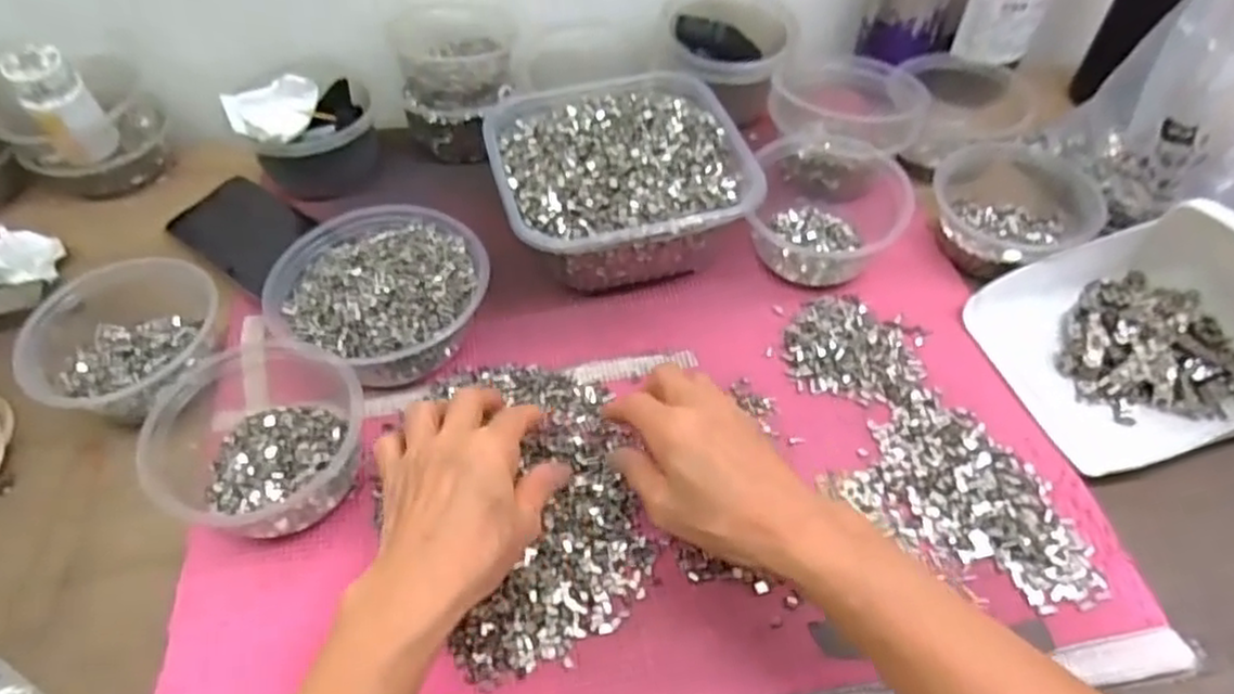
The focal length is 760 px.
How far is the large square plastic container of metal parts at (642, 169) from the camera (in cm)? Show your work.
Endpoints: (506, 217), (761, 167)
Physical size ≈ 19.4 cm
Size in pixels = √((761 − 506)² + (217 − 167)²) = 260 px
Depth = focal length × physical size ÷ size in pixels = 760 × 19.4 ÷ 260 = 56.7 cm
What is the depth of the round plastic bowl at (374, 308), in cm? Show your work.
Endpoints: (259, 296), (484, 296)
Physical size ≈ 15.1 cm
Size in pixels = 484 − 259 = 225 px
Depth = focal length × physical size ÷ size in pixels = 760 × 15.1 ÷ 225 = 51.0 cm
